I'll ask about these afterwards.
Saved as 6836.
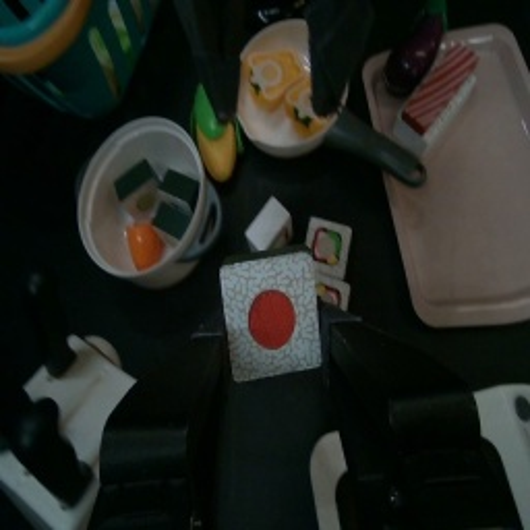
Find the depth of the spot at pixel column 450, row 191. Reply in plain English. Close to 38.5 cm.
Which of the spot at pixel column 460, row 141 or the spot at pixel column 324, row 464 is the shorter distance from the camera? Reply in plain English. Looks like the spot at pixel column 324, row 464.
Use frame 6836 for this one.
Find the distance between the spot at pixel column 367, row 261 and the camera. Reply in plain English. 37.5 cm from the camera.
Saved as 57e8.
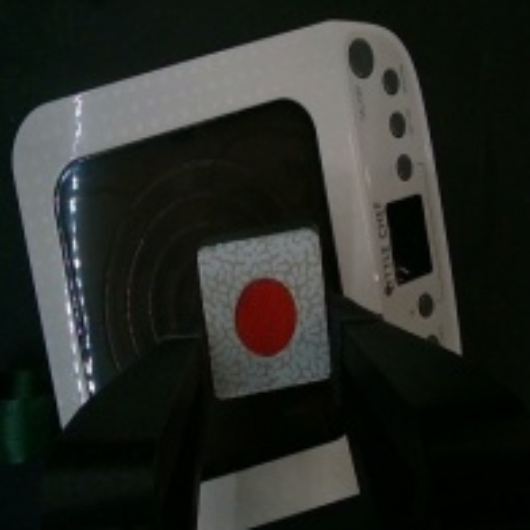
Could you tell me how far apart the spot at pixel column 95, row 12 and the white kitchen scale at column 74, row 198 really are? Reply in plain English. I'd say 6.0 cm.
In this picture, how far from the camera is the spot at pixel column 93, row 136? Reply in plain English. It's 15.5 cm away.
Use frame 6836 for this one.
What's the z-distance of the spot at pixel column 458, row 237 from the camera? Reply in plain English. It's roughly 37.0 cm from the lens.
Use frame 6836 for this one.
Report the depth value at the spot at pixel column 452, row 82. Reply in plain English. Depth: 39.1 cm.
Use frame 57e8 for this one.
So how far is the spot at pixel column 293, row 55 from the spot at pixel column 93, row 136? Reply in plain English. That's roughly 7.7 cm.
